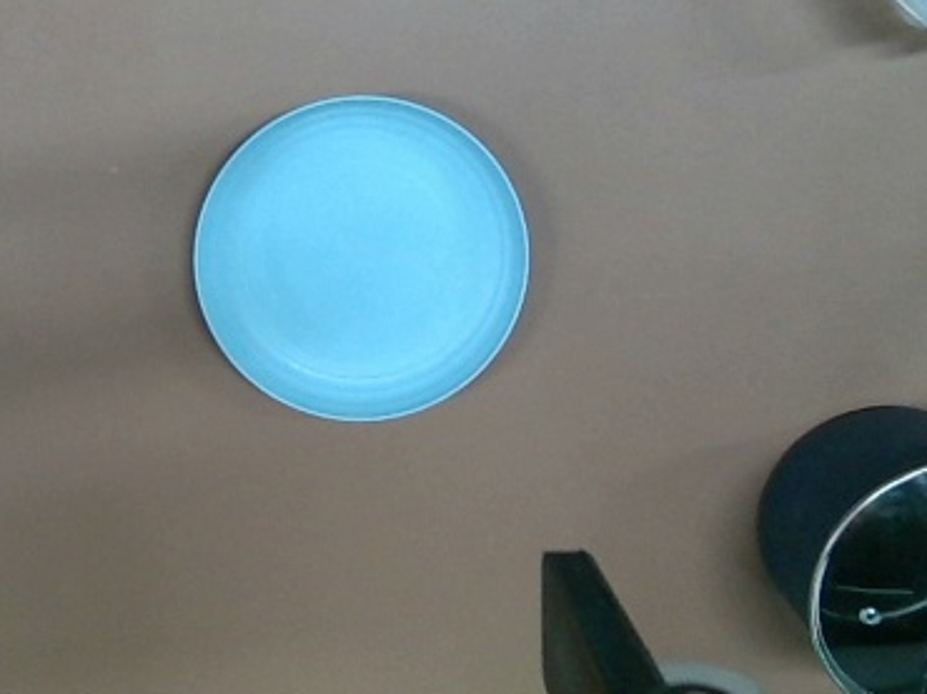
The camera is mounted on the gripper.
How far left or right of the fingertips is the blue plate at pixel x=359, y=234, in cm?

3.6 cm to the right

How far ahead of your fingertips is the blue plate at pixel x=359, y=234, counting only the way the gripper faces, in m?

0.433 m

